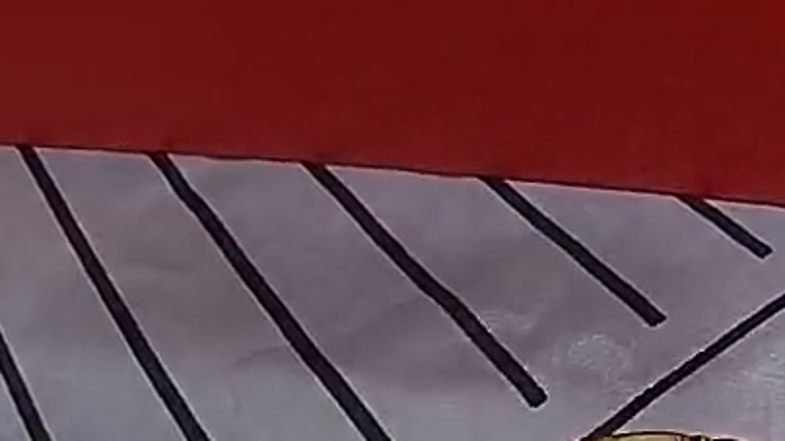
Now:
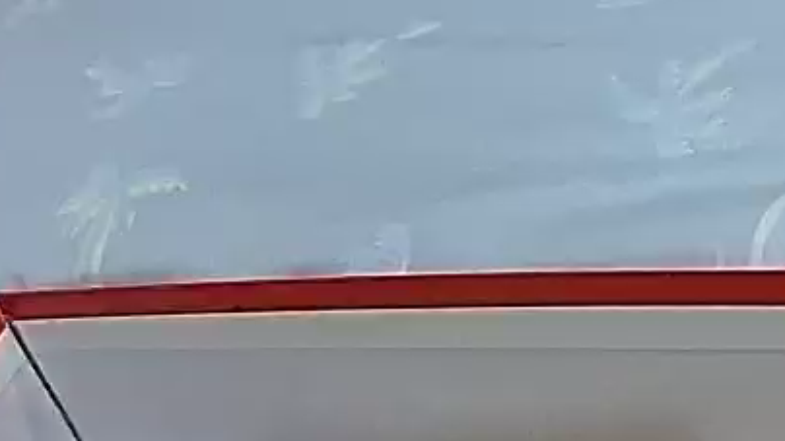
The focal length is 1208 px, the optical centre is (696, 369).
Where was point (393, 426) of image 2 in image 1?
out of view
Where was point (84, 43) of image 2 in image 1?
out of view
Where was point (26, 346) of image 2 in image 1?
out of view
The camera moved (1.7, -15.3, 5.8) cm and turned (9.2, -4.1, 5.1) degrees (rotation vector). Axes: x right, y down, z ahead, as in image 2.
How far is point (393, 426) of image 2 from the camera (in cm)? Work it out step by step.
Same point in image 1: out of view, so can't triangulate
Estimated depth ~ 23.4 cm
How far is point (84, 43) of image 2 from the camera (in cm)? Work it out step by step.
Same point in image 1: out of view, so can't triangulate
Estimated depth ~ 38.4 cm
